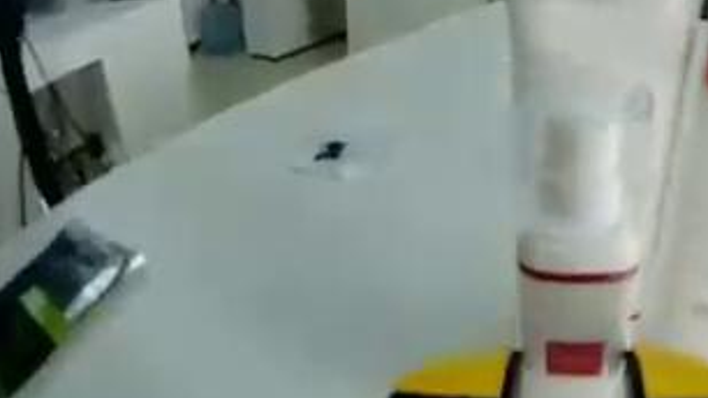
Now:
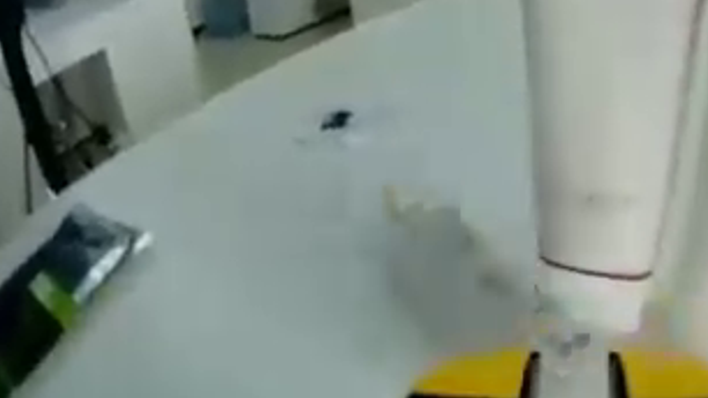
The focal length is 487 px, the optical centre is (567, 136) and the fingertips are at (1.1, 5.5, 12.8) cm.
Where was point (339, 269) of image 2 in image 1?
[328, 296]
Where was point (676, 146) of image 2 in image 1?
[659, 192]
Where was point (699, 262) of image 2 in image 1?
[679, 303]
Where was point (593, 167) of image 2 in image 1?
[579, 211]
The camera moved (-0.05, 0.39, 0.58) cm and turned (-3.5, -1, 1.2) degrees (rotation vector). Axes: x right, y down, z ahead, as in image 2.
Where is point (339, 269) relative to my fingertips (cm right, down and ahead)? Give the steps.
Same point in image 1: (328, 296)
Lens distortion: too large to triangulate
Estimated depth ≈ 19.4 cm
Right of the camera ≈ -10.2 cm
Down from the camera ≈ 6.0 cm
Offset = (right, down, depth) - fingertips = (-10.2, 6.0, 19.4) - (1.1, 5.5, 12.8) = (-11.3, 0.5, 6.6) cm
Between the fingers? no
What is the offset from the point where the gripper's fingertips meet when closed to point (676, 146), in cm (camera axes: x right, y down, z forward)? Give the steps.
Same point in image 1: (659, 192)
Lens distortion: small
With the camera's turn undone = (659, 192) rotated by (3.5, 1, -1.2) degrees = (668, 160)
Shift in y = 160 - 146 = 14 px
Pixels from centre = 160 - 136 = 24 px
Depth = (focal length × move down - pixels from centre × move ahead) / shift = (487 × 0.39 - 24 × 0.58) / 14 = (189.93 - 13.92) / 14 = 176.01 / 14 = 12.6 cm
Right of the camera = (x - centre x) × depth / focal length = (676 - 567) × 12.6 / 487 = 2.8 cm
Down from the camera = (y - centre y) × depth / focal length = (146 - 136) × 12.6 / 487 = 0.3 cm
Offset = (right, down, depth) - fingertips = (2.8, 0.3, 12.6) - (1.1, 5.5, 12.8) = (1.7, -5.2, -0.2) cm
Between the fingers? no
